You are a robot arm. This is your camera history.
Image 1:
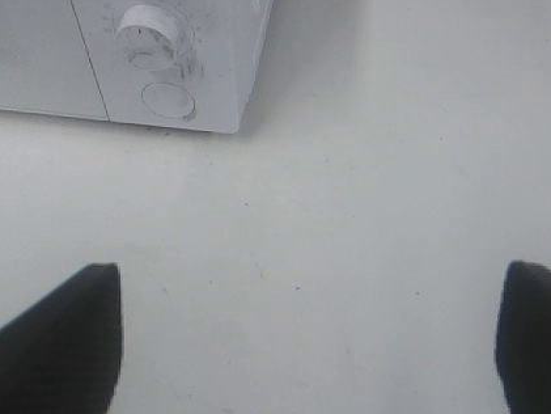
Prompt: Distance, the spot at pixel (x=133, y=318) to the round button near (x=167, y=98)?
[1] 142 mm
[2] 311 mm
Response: [1]

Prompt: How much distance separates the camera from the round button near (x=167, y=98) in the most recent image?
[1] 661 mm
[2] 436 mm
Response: [2]

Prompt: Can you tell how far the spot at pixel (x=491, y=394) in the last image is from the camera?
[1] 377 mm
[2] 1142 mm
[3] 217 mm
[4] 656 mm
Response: [1]

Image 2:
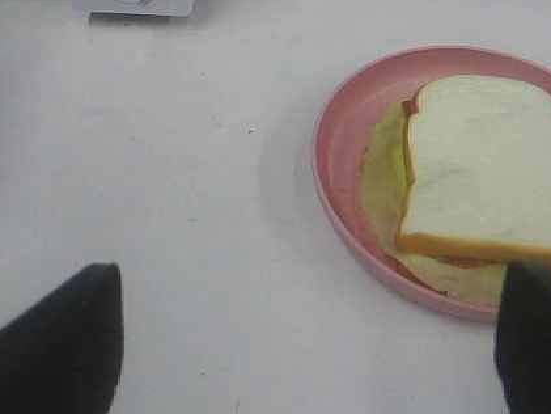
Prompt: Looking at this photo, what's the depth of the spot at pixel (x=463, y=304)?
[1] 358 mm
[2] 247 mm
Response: [1]

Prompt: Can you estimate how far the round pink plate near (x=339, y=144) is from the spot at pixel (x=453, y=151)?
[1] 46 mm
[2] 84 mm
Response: [2]

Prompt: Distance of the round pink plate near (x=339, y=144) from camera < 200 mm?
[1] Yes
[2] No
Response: [2]

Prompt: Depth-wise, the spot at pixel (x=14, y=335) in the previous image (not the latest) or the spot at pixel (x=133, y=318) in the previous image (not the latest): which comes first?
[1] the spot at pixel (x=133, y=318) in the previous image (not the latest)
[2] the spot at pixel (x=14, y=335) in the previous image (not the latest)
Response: [2]

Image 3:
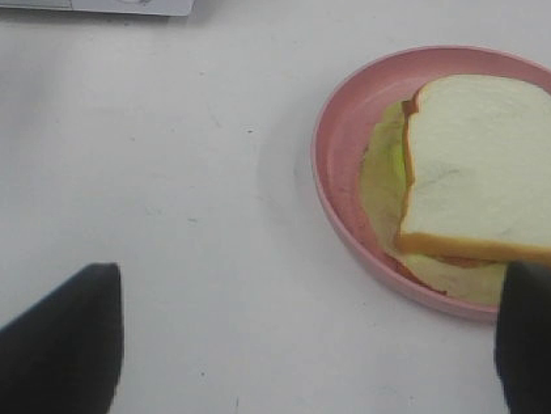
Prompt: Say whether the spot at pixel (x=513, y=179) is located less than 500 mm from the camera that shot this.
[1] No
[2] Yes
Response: [2]

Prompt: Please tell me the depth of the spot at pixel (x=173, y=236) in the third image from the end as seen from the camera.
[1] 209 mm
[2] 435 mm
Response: [2]

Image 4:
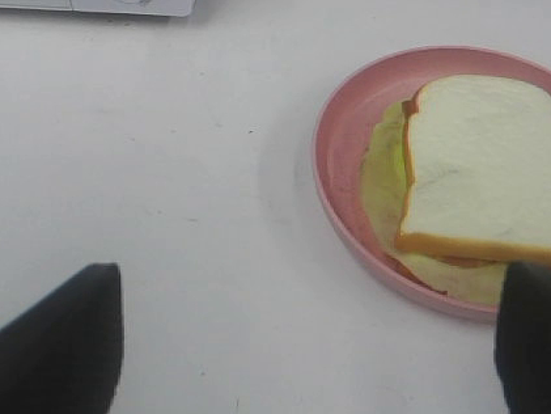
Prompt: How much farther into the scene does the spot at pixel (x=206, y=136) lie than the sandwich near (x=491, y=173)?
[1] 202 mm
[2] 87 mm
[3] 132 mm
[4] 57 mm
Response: [2]

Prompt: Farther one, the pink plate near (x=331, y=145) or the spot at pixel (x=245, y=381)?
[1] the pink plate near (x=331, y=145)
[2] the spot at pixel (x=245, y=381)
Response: [1]

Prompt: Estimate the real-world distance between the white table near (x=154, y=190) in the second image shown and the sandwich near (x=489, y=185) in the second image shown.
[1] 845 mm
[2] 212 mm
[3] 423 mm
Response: [2]

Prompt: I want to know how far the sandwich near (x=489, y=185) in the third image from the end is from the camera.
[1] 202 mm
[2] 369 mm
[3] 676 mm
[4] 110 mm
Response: [2]

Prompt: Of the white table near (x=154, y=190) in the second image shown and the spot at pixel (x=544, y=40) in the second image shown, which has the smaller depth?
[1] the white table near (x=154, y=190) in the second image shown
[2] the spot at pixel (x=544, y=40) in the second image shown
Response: [1]

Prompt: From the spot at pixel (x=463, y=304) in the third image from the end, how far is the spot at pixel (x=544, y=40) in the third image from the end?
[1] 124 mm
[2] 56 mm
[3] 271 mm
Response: [3]

